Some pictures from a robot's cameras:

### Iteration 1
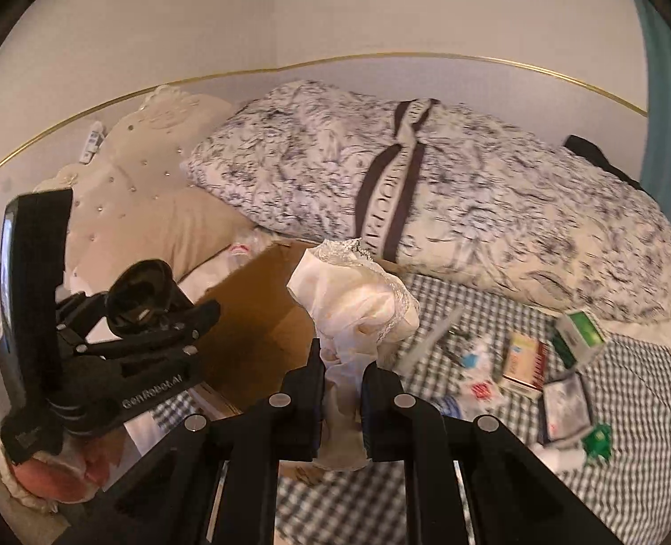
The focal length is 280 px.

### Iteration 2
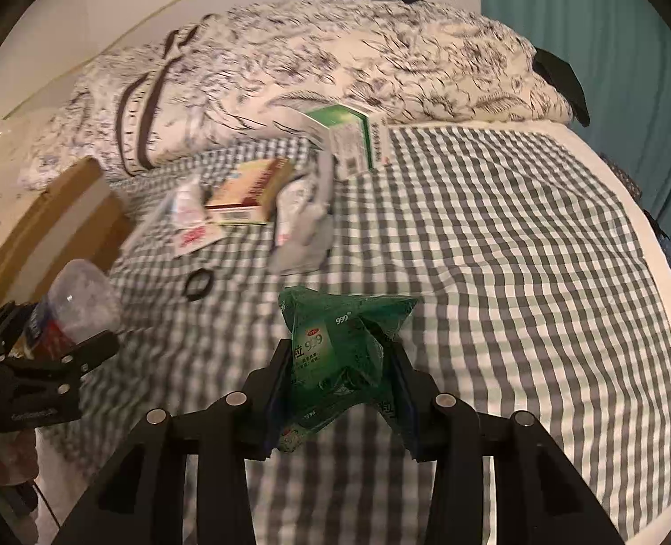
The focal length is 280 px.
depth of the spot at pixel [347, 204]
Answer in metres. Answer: 0.290
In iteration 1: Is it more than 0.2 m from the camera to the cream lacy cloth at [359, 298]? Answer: no
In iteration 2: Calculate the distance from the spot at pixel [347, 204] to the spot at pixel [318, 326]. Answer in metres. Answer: 0.212
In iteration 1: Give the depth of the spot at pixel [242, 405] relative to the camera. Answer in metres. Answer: 0.350
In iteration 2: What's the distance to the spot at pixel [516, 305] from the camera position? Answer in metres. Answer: 0.182
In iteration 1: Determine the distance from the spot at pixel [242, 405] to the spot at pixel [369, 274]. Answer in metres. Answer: 0.342
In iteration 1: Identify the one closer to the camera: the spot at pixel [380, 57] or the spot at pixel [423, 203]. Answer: spot at pixel [423, 203]
